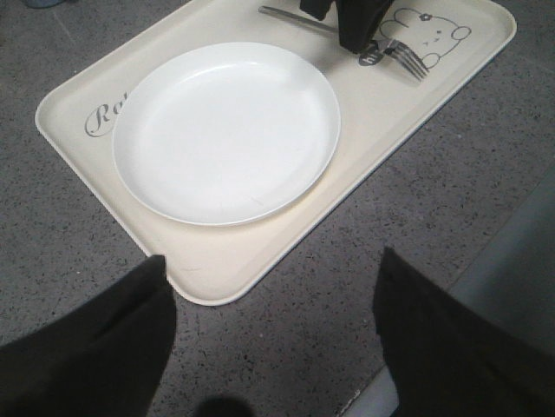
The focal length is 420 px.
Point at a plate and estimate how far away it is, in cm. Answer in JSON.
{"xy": [226, 134], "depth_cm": 36.3}
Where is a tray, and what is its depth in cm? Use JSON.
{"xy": [217, 264], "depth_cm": 30.4}
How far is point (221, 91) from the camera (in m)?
0.389
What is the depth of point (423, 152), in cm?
33.7
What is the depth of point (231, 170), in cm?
34.3
